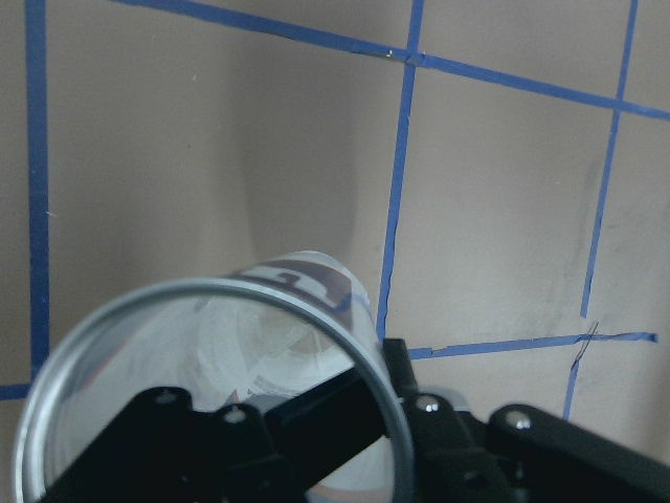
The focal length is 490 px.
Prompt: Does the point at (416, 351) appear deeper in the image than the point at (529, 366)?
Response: no

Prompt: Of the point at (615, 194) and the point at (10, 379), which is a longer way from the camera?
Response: The point at (615, 194) is more distant.

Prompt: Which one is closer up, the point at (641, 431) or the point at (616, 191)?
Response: The point at (616, 191) is the nearer one.

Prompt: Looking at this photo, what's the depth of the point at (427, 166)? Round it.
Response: Somewhere near 39 cm.

